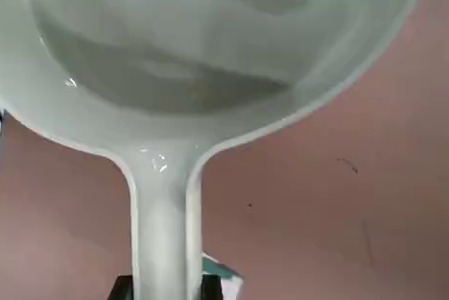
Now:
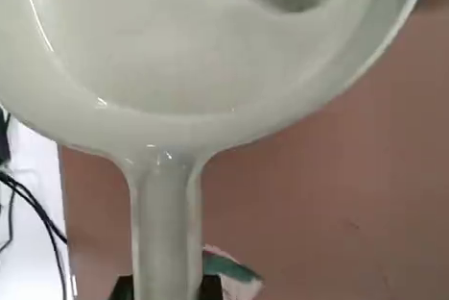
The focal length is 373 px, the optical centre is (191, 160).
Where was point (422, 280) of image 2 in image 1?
[410, 245]
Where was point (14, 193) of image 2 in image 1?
out of view
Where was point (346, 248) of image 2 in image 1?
[335, 191]
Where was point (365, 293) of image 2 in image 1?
[340, 249]
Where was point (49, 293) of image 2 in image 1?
out of view
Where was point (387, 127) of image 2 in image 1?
[423, 57]
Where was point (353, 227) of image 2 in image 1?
[350, 167]
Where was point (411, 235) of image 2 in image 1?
[412, 190]
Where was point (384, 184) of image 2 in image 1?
[400, 123]
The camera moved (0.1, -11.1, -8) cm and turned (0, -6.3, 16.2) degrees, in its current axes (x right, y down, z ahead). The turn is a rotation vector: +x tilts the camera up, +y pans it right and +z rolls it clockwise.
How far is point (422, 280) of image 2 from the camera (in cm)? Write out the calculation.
Match in image 1: (410, 245)
Lens distortion: small
Corrected for the turn = (410, 245) rotated by (0, 6.3, -16.2) degrees = (486, 176)
Disparity in y = 176 - 280 = -104 px
Pixels from centre = 176 - 160 = 16 px
Depth = (focal length · move down - pixels from centre · move ahead) / disparity = (373 · (-11.1) - 16 · (-8)) / (-104) = (-4140.3 - (-128)) / (-104) = -4012.3 / (-104) = 38.6 cm
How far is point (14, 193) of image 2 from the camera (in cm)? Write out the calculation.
Match in image 1: out of view, so can't triangulate
Estimated depth ≈ 55.7 cm
